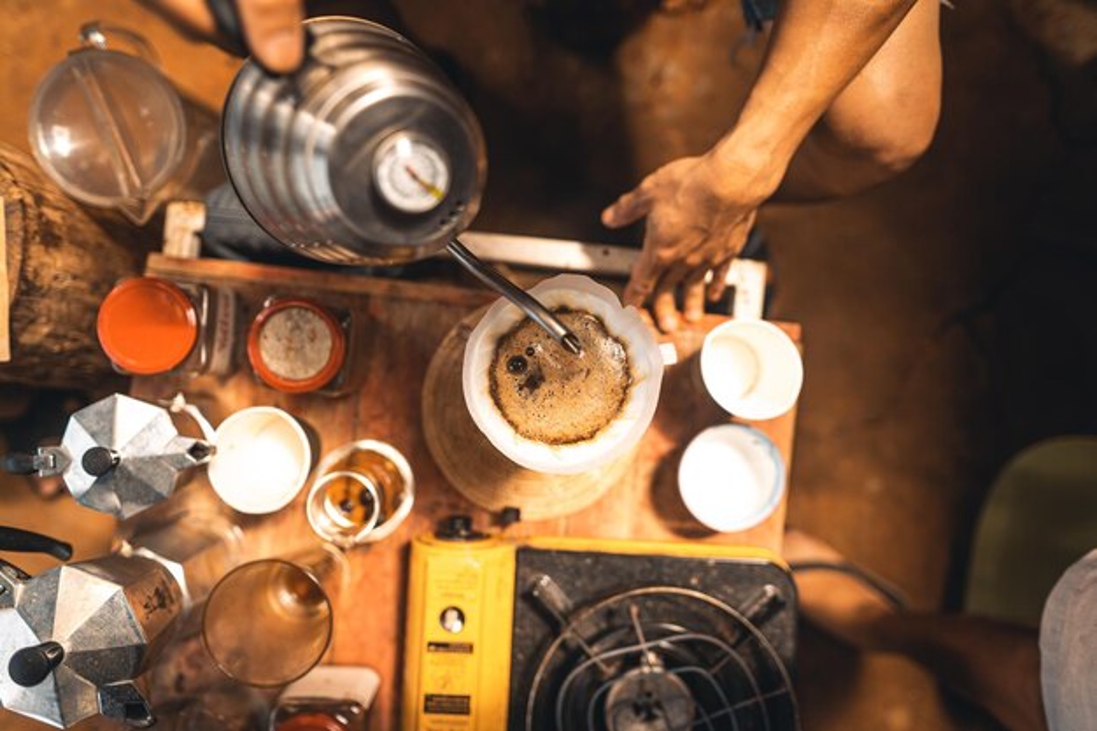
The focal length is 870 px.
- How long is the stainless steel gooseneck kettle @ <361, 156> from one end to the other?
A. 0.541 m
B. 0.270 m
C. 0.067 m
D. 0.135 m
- B
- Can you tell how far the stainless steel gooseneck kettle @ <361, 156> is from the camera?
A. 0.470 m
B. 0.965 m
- A
